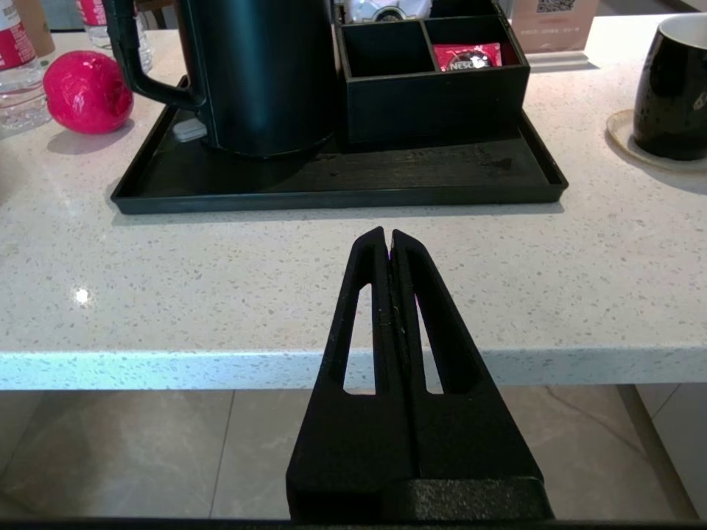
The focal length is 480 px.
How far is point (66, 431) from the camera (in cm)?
117.0
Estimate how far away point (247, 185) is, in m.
0.409
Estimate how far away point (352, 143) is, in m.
0.451
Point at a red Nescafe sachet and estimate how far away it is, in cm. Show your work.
Location: (459, 56)
Edges: (437, 57), (501, 56)
Size in pixels = sqrt((501 - 437)**2 + (57 - 56)**2) = 64 px
True size ~ 6.2 cm
Depth = focal length * true size / size in pixels = 480 * 6.2 / 64 = 46.5 cm
